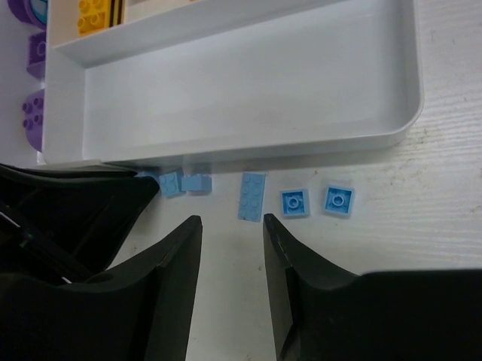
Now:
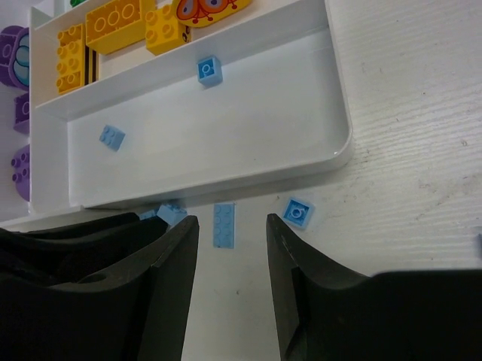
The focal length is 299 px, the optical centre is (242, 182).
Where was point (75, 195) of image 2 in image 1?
[89, 148]
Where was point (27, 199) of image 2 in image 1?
[38, 148]
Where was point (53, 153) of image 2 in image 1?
[69, 100]
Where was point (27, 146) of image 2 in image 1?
[41, 91]
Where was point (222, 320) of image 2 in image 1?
[240, 294]
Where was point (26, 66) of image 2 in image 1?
[45, 1]
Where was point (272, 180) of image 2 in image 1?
[312, 152]
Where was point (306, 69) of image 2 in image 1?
[365, 32]
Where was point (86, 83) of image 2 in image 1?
[110, 25]
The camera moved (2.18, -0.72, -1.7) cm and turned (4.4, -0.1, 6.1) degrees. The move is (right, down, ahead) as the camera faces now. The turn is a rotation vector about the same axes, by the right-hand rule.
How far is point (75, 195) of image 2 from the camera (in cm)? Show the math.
In image 1: (89, 148)
Lens distortion: small
Corrected for the turn = (89, 148) rotated by (-4.4, 0.1, -6.1) degrees = (89, 187)
Parallax in x = 89 − 75 = 14 px
Pixels from centre = 89 − 242 = -153 px
Depth = (focal length × move right − pixels from centre × move ahead) / parallax = (299 × 2.18 − (-153) × (-1.7)) / 14 = (651.82 − 260.1) / 14 = 391.72 / 14 = 28.0 cm
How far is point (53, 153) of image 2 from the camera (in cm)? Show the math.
In image 1: (69, 100)
Lens distortion: small
Corrected for the turn = (69, 100) rotated by (-4.4, 0.1, -6.1) degrees = (66, 143)
Parallax in x = 66 − 53 = 13 px
Pixels from centre = 66 − 242 = -176 px
Depth = (focal length × move right − pixels from centre × move ahead) / parallax = (299 × 2.18 − (-176) × (-1.7)) / 13 = (651.82 − 299.2) / 13 = 352.62 / 13 = 27.1 cm
